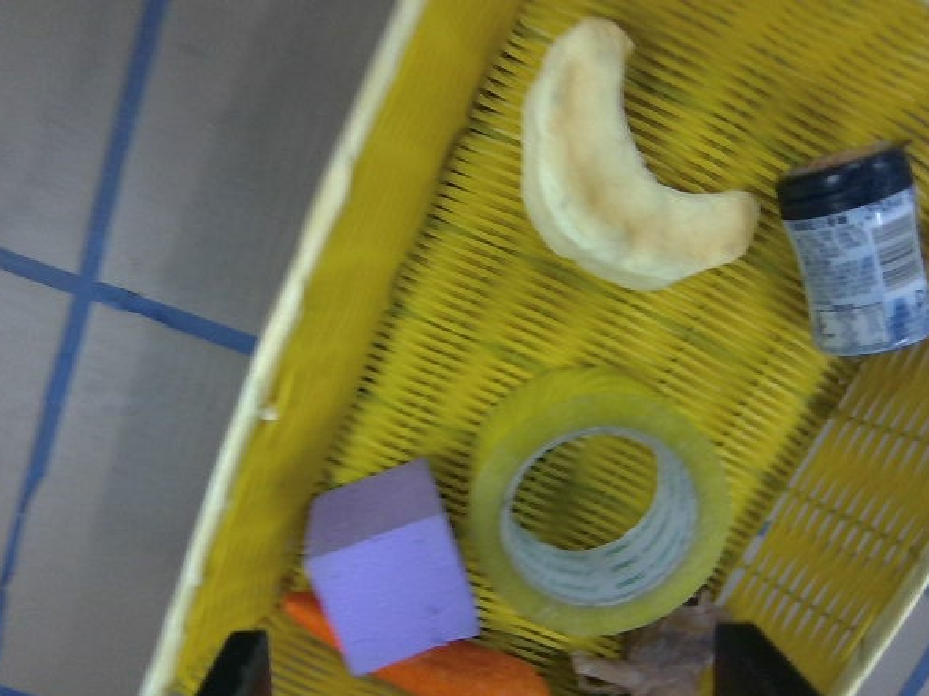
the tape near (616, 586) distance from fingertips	187 millimeters
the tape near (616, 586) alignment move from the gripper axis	right by 69 millimeters / down by 52 millimeters
